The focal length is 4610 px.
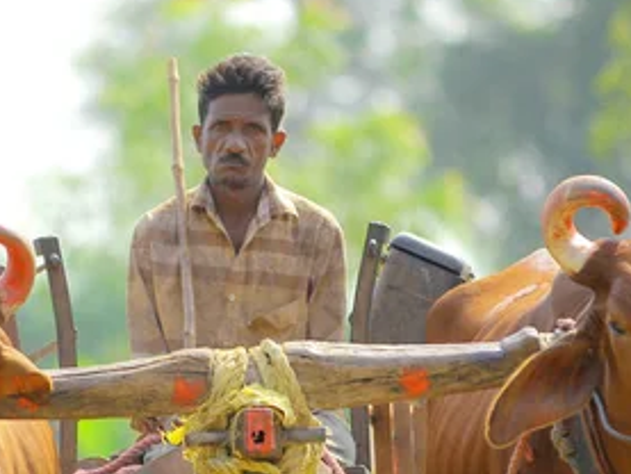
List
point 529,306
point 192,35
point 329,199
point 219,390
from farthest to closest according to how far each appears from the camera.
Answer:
point 192,35
point 329,199
point 529,306
point 219,390

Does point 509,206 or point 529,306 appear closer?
point 529,306

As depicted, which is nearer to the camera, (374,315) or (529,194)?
(374,315)

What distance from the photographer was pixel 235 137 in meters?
16.0

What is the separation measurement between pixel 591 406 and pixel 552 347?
22cm

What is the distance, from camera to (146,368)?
12.6 m

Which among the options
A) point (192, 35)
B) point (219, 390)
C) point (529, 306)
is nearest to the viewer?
point (219, 390)

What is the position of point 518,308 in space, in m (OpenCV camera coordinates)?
(0.67, 0.24, 15.19)

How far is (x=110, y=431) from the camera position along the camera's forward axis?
56927 millimetres

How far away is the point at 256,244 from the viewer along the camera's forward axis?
16031 mm

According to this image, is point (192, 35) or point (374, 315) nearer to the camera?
point (374, 315)

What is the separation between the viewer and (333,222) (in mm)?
16374

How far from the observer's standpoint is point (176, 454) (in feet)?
42.9

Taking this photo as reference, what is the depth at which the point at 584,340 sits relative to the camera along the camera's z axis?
12593 mm

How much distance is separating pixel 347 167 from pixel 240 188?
172 feet

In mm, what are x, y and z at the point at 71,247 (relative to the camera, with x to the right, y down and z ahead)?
(-4070, 171, 76919)

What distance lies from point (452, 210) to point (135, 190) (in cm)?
652

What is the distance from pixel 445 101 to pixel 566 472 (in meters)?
66.6

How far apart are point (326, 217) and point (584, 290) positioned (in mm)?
2726

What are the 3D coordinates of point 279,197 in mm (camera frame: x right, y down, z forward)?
(-128, -140, 16173)

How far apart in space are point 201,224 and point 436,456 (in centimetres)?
144

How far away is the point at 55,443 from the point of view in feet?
53.7

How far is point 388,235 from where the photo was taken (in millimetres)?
16514
